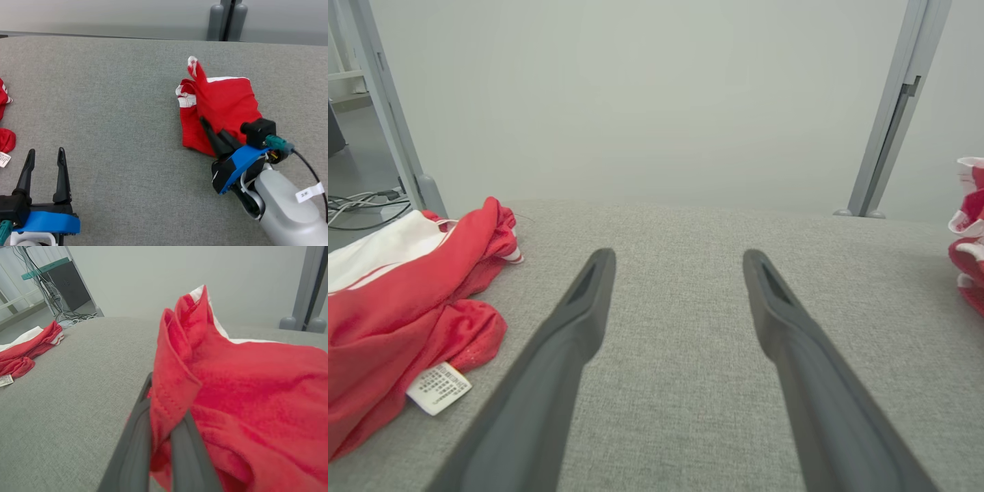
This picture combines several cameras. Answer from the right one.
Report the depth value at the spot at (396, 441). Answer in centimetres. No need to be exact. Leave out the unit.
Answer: 18
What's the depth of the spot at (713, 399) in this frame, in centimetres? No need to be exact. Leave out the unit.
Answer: 19
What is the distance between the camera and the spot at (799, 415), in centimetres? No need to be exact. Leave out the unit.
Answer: 6
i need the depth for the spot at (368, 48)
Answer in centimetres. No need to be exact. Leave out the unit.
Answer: 70
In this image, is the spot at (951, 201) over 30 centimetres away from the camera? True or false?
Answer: True.
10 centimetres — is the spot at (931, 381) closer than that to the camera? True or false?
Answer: False.
